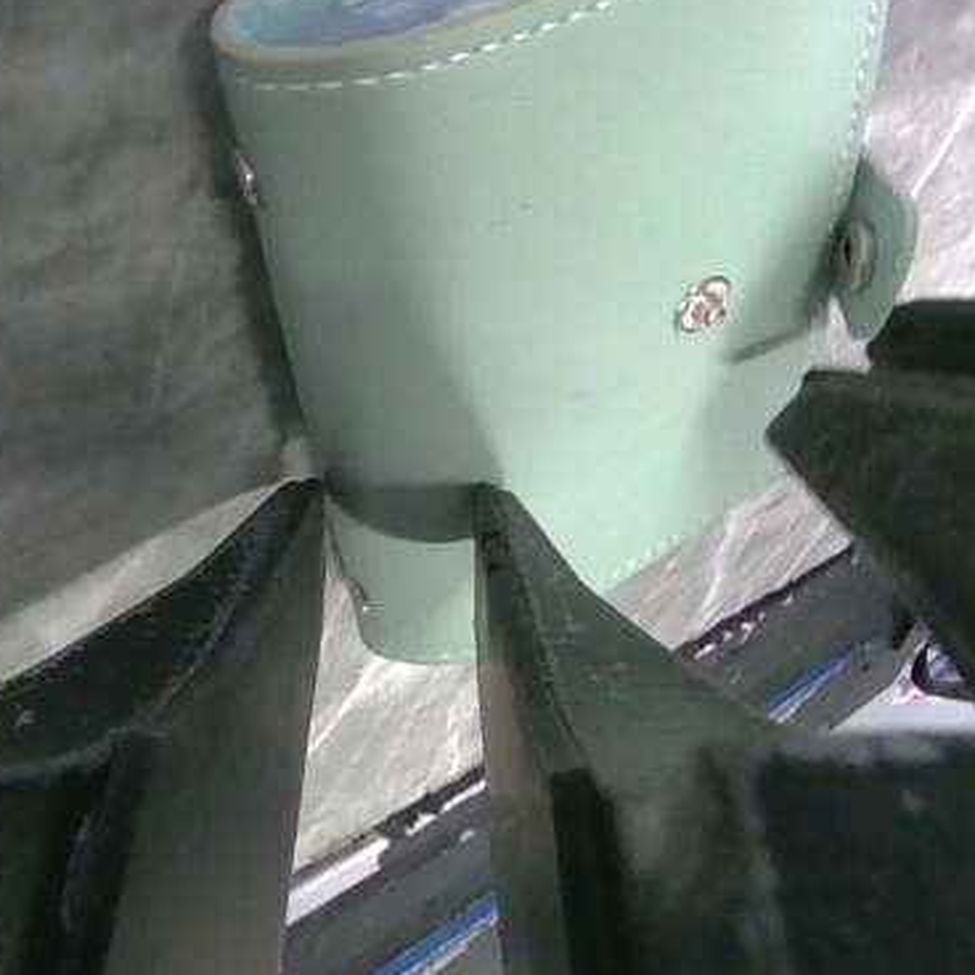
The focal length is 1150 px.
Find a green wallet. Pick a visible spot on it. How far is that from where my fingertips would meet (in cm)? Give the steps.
Where the fingertips would meet: pixel (397, 507), depth: about 14.9 cm
Green wallet: pixel (544, 75), depth: about 11.0 cm
Ahead = object depth - fingertip depth = 11.0 - 14.9 = -3.9 cm
Right of the fingertips: about 1.6 cm
Down from the fingertips: about -4.6 cm
Straight-line distance = sqrt(ahead^2 + right^2 + down^2) = sqrt((-3.9)^2 + 1.6^2 + (-4.6)^2) = 6.2 cm
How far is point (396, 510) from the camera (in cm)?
14.6
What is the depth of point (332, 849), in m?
0.23
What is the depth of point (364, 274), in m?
0.12
